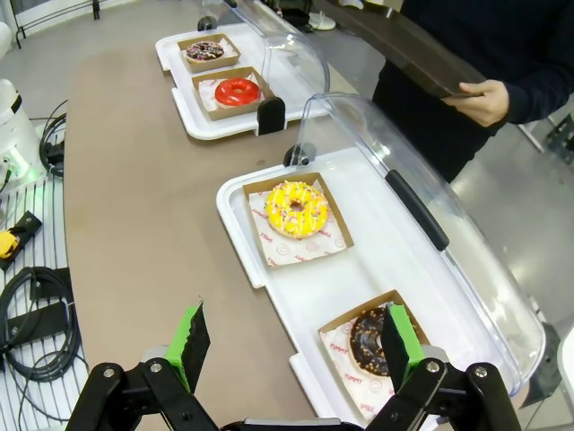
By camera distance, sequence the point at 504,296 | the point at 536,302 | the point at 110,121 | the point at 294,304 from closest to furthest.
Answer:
the point at 504,296 → the point at 294,304 → the point at 110,121 → the point at 536,302

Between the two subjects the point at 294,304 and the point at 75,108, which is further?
the point at 75,108

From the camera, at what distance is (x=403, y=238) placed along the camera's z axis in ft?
1.655

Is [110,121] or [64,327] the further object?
[110,121]

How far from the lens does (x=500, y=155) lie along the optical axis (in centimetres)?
215.3

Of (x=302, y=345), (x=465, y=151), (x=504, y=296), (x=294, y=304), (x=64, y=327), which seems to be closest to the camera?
(x=504, y=296)

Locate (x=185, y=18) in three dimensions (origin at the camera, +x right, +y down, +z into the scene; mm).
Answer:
(-1011, -2025, 2666)

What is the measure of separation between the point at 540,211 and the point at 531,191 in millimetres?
185

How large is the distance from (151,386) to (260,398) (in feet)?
1.072

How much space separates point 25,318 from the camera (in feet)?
1.529

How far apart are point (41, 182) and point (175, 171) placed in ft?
1.465

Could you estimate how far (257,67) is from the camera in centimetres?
72.5

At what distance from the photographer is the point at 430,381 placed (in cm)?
7.8

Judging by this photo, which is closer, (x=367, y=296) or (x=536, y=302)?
(x=367, y=296)

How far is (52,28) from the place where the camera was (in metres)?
2.578

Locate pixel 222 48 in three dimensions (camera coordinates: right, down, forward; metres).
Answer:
(-0.159, -0.430, 0.715)

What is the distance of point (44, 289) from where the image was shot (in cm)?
50.6

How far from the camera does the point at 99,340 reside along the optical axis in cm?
36.7

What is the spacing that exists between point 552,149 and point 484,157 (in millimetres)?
1305

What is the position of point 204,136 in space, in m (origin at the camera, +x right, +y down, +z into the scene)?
(-0.145, -0.153, 0.548)

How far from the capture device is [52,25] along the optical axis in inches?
103.34

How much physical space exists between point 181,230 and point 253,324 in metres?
0.179

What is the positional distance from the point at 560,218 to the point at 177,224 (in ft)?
8.958
